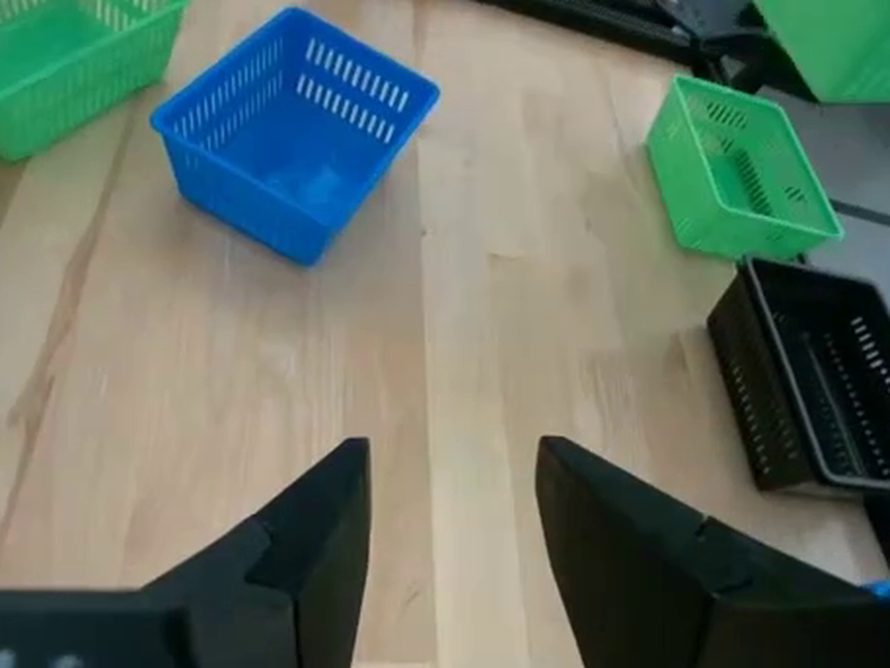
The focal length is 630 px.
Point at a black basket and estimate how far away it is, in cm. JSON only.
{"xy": [838, 415], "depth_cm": 42.4}
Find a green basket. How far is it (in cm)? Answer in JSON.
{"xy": [102, 49], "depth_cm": 33.8}
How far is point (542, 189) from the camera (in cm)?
47.1
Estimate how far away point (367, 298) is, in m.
0.370
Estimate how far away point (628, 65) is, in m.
0.607
